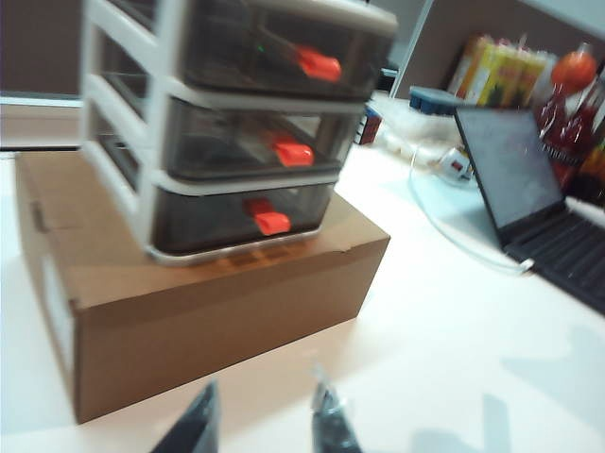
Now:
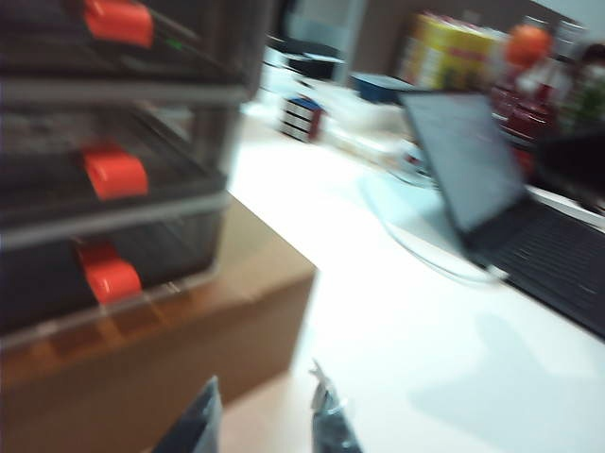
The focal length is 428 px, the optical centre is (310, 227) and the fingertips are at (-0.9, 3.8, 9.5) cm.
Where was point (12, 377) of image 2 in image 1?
[205, 275]
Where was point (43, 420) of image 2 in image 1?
[219, 306]
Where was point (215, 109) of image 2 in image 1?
[338, 117]
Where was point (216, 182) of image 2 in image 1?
[336, 166]
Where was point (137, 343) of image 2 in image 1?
[278, 265]
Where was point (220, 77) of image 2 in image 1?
[350, 97]
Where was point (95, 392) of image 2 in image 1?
[249, 294]
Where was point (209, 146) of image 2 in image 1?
[329, 142]
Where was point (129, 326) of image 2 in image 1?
[272, 255]
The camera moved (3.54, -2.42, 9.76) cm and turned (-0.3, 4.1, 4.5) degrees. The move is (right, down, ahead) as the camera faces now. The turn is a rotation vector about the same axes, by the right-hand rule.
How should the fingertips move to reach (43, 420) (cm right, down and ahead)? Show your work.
In image 1: (219, 306)
Lens distortion: small
Corrected for the turn = (219, 306) rotated by (0.3, -4.1, -4.5) degrees = (193, 313)
Disparity in x = 193 - 43 = 150 px
Pixels from centre = 193 - 310 = -117 px
Depth = (focal length × move right - pixels from centre × move ahead) / disparity = (428 × 3.54 - (-117) × 9.76) / 150 = (1515.12 - (-1141.92)) / 150 = 2657.04 / 150 = 17.7 cm
Right of the camera = (x - centre x) × depth / focal length = (43 - 310) × 17.7 / 428 = -11.0 cm
Down from the camera = (y - centre y) × depth / focal length = (420 - 227) × 17.7 / 428 = 8.0 cm
From the fingertips = (right, down, depth) - fingertips = (-11.0, 8.0, 17.7) - (-0.9, 3.8, 9.5) = (-10.1, 4.2, 8.2) cm
Between the fingers? no
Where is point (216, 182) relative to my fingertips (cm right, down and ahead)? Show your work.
In image 1: (336, 166)
Lens distortion: small
Corrected for the turn = (336, 166) rotated by (0.3, -4.1, -4.5) degrees = (300, 163)
Disparity in x = 300 - 216 = 84 px
Pixels from centre = 300 - 310 = -10 px
Depth = (focal length × move right - pixels from centre × move ahead) / disparity = (428 × 3.54 - (-10) × 9.76) / 84 = (1515.12 - (-97.6)) / 84 = 1612.72 / 84 = 19.2 cm
Right of the camera = (x - centre x) × depth / focal length = (216 - 310) × 19.2 / 428 = -4.2 cm
Down from the camera = (y - centre y) × depth / focal length = (182 - 227) × 19.2 / 428 = -2.0 cm
From the fingertips = (right, down, depth) - fingertips = (-4.2, -2.0, 19.2) - (-0.9, 3.8, 9.5) = (-3.3, -5.8, 9.7) cm
Between the fingers? no
